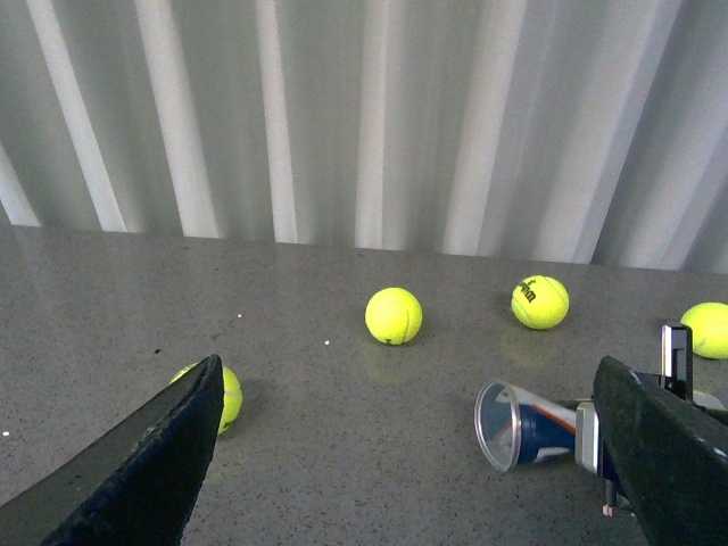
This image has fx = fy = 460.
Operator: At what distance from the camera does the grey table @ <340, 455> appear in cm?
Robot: 41.2cm
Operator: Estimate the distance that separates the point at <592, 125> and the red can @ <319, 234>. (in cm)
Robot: no red can visible
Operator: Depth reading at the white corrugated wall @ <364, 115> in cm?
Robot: 65.1cm
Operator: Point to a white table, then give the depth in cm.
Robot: white table not visible
